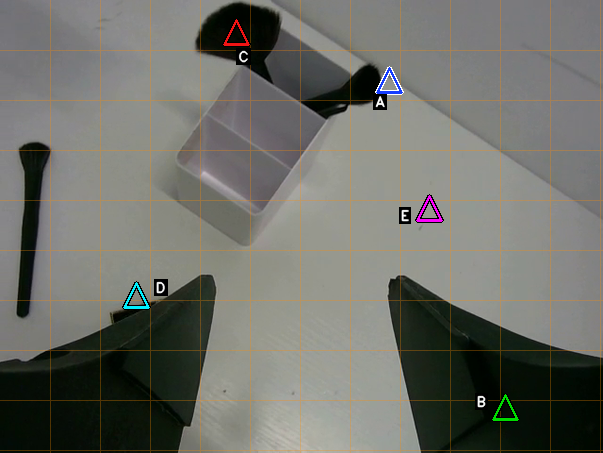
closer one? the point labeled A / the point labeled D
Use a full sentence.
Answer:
Weighing the point labeled A against the point labeled D for camera distance, the nearer is the point labeled D.
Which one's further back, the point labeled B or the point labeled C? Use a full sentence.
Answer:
Of the point labeled B and the point labeled C, the camera is farther from the point labeled C.
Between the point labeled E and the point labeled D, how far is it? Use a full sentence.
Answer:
A straight line from the point labeled D to the point labeled E would be 35.0cm long.
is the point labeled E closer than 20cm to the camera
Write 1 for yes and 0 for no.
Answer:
0
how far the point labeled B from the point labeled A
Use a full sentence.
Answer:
As the crow flies, the point labeled B to the point labeled A is 57.0cm.
